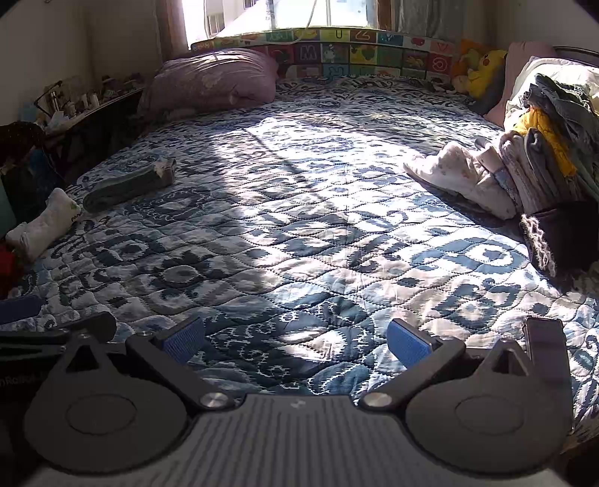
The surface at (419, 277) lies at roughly 35.7 cm from the camera.
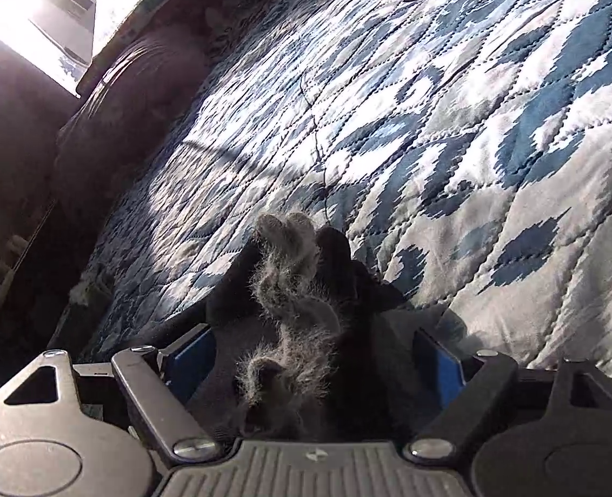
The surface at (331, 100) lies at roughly 33.8 cm from the camera.
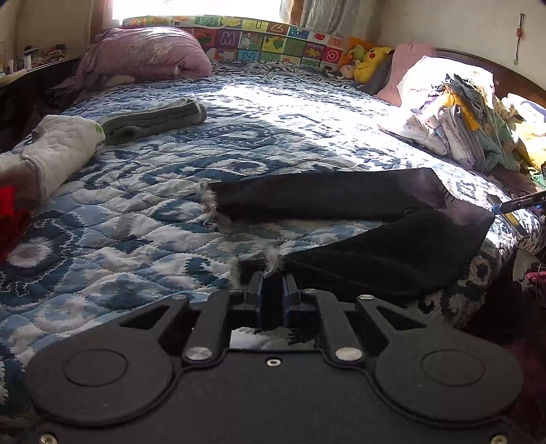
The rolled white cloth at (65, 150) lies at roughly 27.3 cm from the camera.
